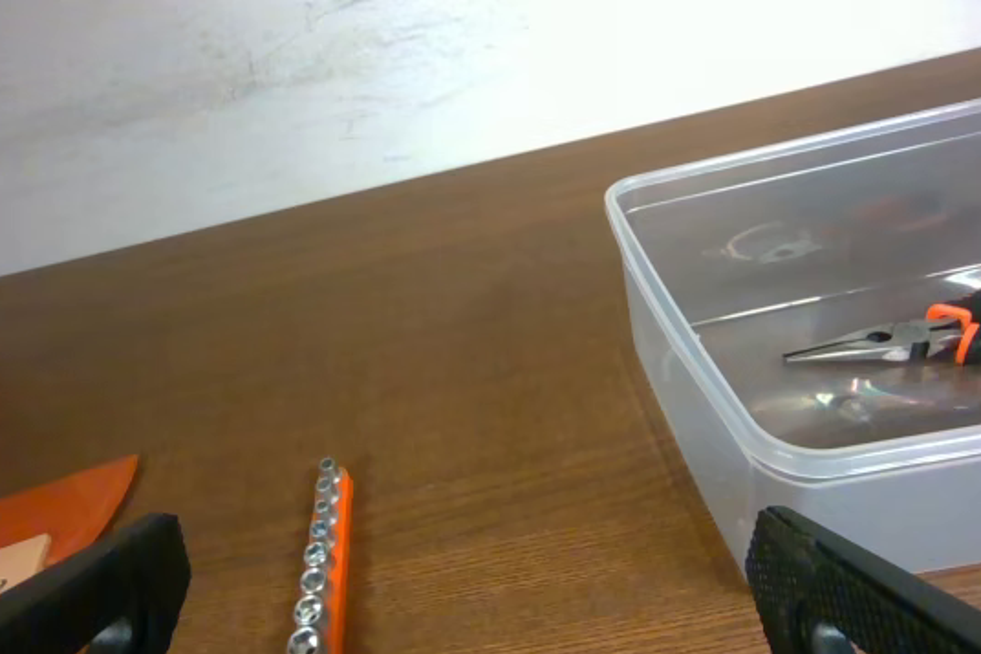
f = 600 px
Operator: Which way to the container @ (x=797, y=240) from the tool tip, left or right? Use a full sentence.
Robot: In the photo, the container @ (x=797, y=240) is found to the right of the gripper.
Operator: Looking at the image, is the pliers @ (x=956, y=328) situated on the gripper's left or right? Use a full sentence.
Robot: Aligning the TCP with the pliers @ (x=956, y=328) requires a shift to the right.
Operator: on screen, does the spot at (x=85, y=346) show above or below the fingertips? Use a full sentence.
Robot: In the frame, the spot at (x=85, y=346) is above the fingertips.
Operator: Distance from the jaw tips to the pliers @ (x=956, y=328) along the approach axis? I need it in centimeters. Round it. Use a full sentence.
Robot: The axial distance from the jaws to the pliers @ (x=956, y=328) is 19 cm.
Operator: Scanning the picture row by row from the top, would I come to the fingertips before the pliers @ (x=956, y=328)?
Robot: No.
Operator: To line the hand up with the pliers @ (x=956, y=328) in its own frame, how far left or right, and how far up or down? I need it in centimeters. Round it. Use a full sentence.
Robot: Move the gripper 24 cm to the right and 6 cm down.
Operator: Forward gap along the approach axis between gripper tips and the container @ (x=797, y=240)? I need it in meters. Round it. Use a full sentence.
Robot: The approach-axis offset between the TCP and the container @ (x=797, y=240) is 0.24 m.
